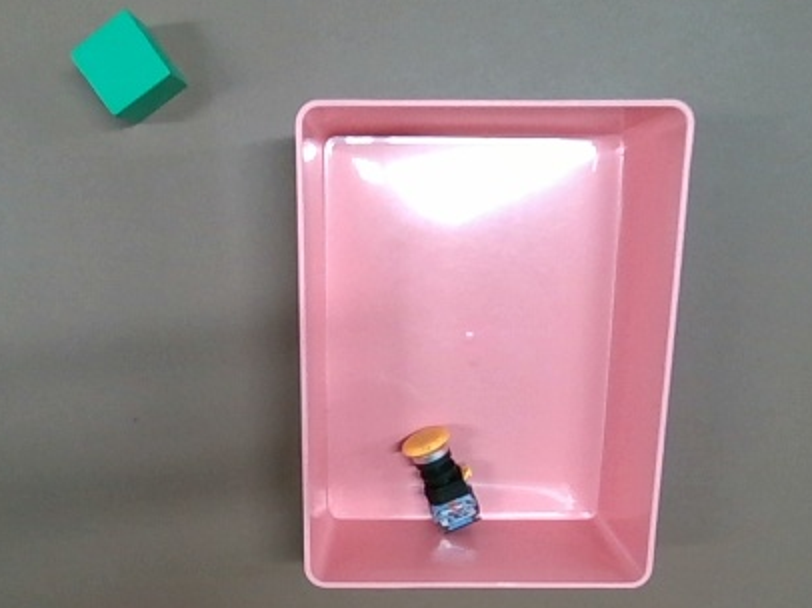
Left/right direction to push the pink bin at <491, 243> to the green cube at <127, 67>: left.
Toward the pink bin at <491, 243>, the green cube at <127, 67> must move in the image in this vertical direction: down.
